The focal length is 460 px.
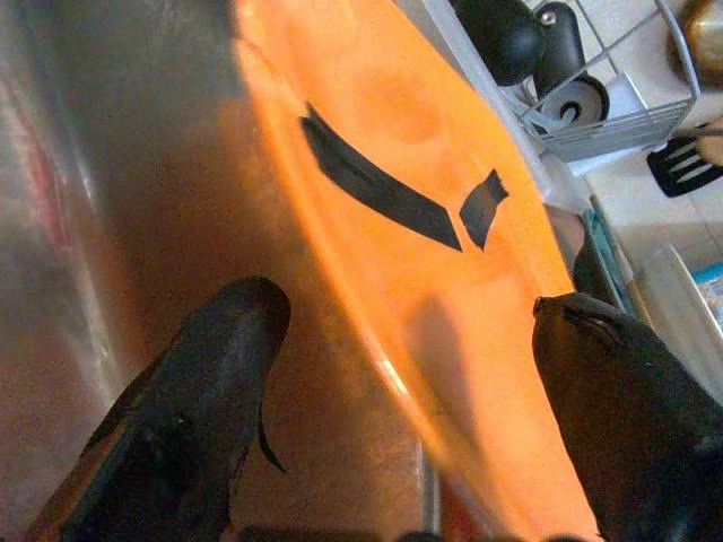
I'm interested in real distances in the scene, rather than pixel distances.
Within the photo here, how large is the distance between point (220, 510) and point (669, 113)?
433 millimetres

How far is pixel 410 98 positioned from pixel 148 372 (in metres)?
0.147

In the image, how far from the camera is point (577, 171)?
0.540 metres

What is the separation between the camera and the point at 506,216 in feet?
0.696

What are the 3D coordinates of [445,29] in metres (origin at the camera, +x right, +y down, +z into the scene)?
(0.050, -0.150, 0.283)

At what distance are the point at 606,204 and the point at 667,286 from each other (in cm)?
40.2

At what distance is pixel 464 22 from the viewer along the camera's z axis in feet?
0.966

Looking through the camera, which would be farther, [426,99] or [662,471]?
[426,99]

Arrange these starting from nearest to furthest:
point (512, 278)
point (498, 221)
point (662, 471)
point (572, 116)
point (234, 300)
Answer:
point (662, 471) < point (234, 300) < point (512, 278) < point (498, 221) < point (572, 116)

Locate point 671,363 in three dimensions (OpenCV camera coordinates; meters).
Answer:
(0.046, 0.014, 0.068)

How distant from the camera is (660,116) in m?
0.387

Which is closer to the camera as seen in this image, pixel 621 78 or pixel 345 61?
pixel 345 61

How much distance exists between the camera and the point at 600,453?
0.074 meters

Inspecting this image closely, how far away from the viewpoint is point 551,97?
17.12 inches

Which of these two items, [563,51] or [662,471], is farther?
[563,51]

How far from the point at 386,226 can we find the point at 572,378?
5.9 centimetres

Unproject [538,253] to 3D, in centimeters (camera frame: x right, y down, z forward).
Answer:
(8.4, -0.8, 22.0)

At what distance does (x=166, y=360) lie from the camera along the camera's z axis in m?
0.066

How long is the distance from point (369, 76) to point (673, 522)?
5.85 inches

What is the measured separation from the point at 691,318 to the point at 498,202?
0.202m

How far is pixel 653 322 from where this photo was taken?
1.092 ft

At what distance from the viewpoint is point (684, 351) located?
1.031 ft

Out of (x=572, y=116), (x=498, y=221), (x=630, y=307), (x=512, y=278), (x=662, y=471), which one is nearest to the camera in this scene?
(x=662, y=471)
